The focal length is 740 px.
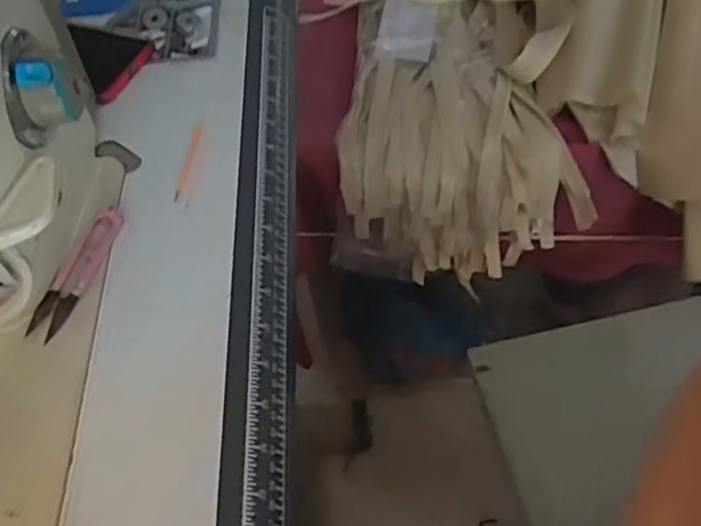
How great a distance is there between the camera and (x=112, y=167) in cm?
53.5

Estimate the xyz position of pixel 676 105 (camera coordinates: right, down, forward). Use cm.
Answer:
(30.7, -14.8, 69.4)

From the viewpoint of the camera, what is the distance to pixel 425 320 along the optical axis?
1.088 m

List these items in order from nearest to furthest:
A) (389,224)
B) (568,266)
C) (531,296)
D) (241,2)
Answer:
(241,2) → (389,224) → (568,266) → (531,296)

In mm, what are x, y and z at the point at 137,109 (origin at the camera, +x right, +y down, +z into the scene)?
(-163, -117, 563)

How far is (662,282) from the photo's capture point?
1.095m

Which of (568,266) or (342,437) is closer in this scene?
(568,266)

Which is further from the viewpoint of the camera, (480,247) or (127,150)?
(480,247)

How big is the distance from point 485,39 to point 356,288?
380mm

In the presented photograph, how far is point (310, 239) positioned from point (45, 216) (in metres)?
0.545

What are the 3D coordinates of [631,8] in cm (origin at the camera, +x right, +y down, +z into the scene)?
(27.1, -24.6, 71.2)

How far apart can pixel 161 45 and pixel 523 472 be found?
528mm

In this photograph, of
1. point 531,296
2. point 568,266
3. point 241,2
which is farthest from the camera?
point 531,296

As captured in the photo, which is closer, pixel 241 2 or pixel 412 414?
pixel 241 2

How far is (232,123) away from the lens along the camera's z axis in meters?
0.551

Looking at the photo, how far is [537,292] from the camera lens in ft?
3.516

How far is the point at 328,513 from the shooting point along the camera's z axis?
1.176 m

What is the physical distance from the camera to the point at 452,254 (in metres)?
0.805

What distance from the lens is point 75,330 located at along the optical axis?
0.453 m

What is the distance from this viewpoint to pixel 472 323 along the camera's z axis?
1086mm

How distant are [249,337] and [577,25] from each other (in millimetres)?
481

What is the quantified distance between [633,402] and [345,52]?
1.640 ft

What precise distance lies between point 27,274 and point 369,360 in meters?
0.726
